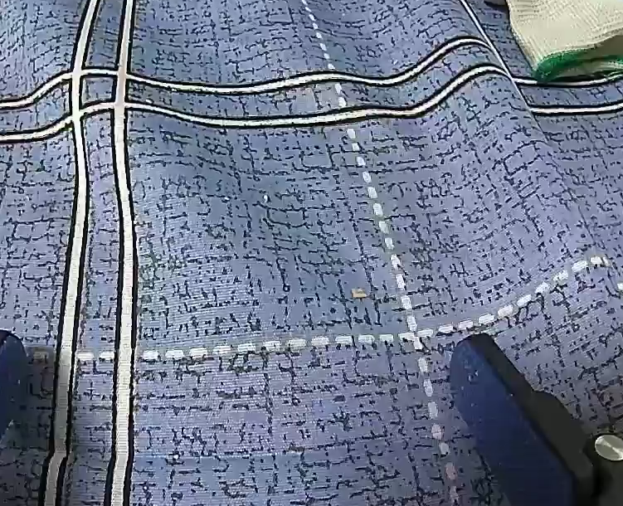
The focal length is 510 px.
Let me check the distance from the spot at pixel (176, 444) to the spot at pixel (13, 347). Use cm. Roughly is fine. Use a full sentence.

The direct distance between the spot at pixel (176, 444) and the spot at pixel (13, 347) works out to 4 cm.

Which is closer to where the photo was taken from, the spot at pixel (192, 218) or the spot at pixel (369, 130)? Use a full sentence.

Of the two, the spot at pixel (192, 218) and the spot at pixel (369, 130), the one nearest the camera is the spot at pixel (192, 218).

what is distance of the spot at pixel (522, 494) to the camera
Use cm. Roughly is fine. Use a full sentence.

The spot at pixel (522, 494) sits 8 cm from the camera.

